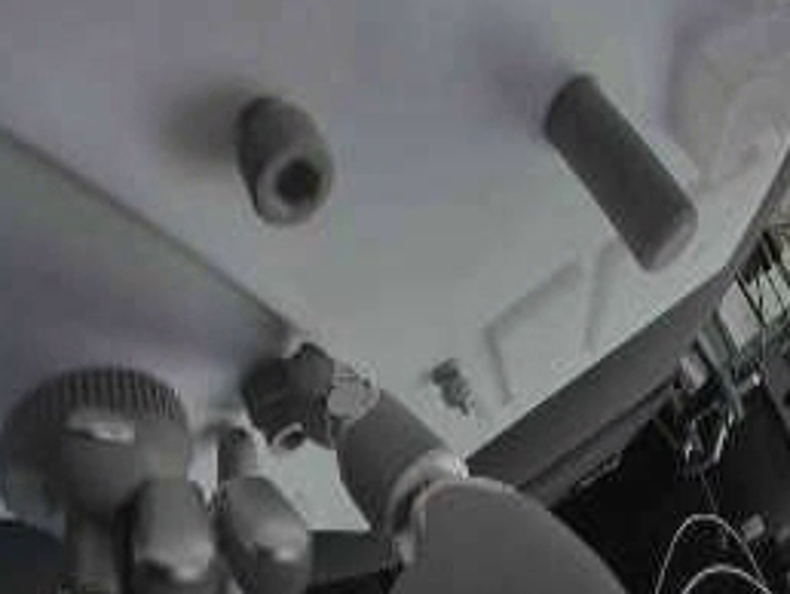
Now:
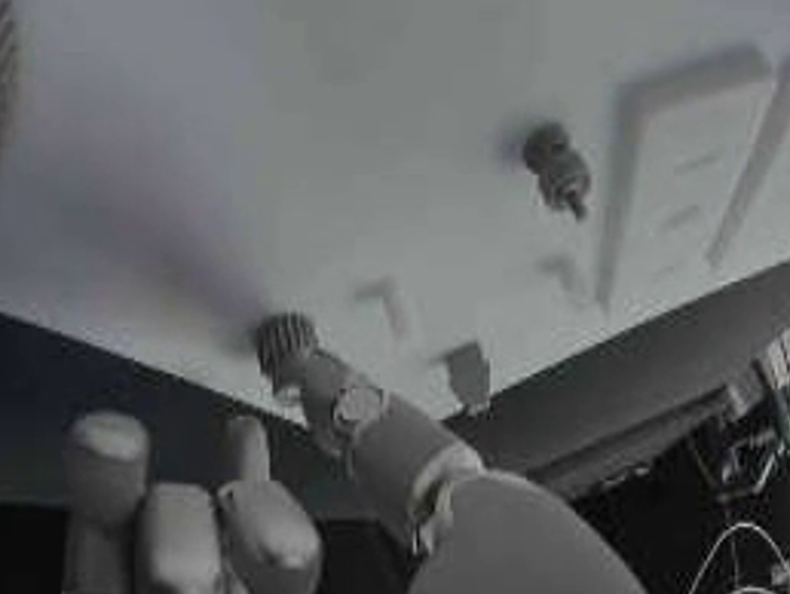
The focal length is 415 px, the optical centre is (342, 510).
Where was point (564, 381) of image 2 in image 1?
[504, 443]
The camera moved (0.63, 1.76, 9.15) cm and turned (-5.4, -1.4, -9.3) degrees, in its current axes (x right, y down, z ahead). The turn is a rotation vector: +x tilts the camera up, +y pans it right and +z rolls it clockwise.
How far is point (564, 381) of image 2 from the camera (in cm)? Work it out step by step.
Match in image 1: (504, 443)
Lens distortion: too large to triangulate
Depth by eye ≈ 29.0 cm
